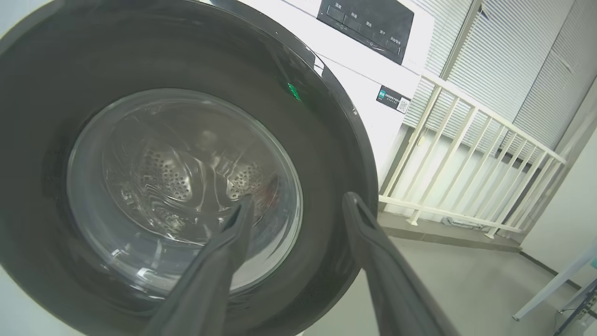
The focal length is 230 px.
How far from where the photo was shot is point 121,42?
205 millimetres

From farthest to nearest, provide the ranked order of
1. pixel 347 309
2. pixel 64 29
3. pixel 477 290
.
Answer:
1. pixel 477 290
2. pixel 347 309
3. pixel 64 29

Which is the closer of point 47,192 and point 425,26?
point 47,192

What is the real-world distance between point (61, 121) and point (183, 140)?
0.127 m

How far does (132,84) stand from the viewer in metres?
0.239

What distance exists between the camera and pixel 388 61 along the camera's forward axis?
356 mm

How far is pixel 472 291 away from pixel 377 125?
1.435 m

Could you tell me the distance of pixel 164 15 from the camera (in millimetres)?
196

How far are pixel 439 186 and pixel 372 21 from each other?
1.721 meters

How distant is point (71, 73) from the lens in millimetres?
208

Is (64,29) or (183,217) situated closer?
(64,29)

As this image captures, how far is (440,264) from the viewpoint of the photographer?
4.644 feet

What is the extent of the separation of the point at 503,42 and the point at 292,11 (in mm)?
1759

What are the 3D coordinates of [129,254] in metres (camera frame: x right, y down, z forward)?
(-0.255, 0.137, 0.337)

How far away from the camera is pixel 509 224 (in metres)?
2.002

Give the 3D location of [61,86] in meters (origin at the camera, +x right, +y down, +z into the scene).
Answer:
(-0.233, -0.077, 0.211)

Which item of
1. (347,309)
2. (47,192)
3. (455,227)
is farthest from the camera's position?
(455,227)

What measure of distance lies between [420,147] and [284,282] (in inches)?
60.25

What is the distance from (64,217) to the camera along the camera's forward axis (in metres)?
0.277

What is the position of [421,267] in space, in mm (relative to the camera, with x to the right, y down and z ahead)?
(713, 599, 1308)

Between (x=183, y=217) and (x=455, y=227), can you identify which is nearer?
(x=183, y=217)

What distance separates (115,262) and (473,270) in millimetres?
1901

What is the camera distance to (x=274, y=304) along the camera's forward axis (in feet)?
1.195
